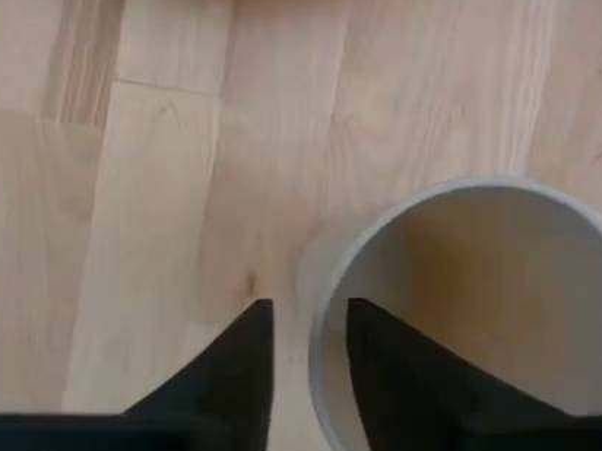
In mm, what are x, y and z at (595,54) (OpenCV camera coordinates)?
(126, -73, 214)

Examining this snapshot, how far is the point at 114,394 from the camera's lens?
19.2 cm

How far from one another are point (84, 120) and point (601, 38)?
0.725ft

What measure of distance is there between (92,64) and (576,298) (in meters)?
0.182

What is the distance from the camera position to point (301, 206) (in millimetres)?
198

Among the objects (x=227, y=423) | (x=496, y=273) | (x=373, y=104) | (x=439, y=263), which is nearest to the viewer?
(x=227, y=423)

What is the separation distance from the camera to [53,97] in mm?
180

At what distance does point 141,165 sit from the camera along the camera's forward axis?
187 mm

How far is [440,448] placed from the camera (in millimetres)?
61

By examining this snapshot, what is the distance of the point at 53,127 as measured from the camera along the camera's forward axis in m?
0.181

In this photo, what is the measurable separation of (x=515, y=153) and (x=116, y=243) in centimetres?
17.3

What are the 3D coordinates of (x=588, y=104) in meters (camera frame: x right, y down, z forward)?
(0.124, -0.052, 0.214)

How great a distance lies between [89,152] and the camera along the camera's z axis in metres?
0.184

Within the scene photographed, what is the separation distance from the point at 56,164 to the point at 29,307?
6.0 centimetres

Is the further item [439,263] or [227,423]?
[439,263]

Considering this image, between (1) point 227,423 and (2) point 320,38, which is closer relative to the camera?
(1) point 227,423

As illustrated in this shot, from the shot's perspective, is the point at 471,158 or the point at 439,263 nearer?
the point at 439,263

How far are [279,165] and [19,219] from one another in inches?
4.27

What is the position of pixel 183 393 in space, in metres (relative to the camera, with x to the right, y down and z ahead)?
(-0.016, 0.023, 0.061)

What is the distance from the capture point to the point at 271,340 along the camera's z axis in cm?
8.6

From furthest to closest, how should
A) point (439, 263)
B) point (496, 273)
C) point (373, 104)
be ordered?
1. point (373, 104)
2. point (439, 263)
3. point (496, 273)

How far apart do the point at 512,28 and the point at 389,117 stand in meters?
0.065

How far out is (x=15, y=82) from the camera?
178 millimetres
